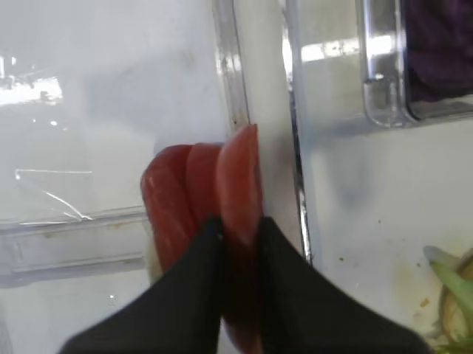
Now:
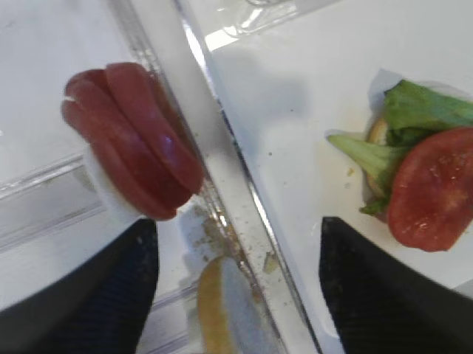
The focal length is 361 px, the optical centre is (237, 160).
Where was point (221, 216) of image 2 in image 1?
hidden
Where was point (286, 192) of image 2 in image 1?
hidden
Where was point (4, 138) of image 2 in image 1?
[90, 175]
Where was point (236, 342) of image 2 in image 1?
out of view
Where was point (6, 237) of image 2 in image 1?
[67, 264]
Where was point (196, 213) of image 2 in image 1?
hidden
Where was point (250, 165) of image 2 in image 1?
[317, 264]
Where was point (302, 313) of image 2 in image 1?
out of view
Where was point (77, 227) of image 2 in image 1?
[132, 274]
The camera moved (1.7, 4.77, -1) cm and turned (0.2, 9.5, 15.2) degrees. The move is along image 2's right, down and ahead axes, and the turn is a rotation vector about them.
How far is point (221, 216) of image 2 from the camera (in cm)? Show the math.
Match in image 1: hidden, so can't triangulate
Estimated depth ≈ 22.8 cm
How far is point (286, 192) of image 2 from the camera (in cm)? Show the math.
Match in image 1: hidden, so can't triangulate
Estimated depth ≈ 23.0 cm
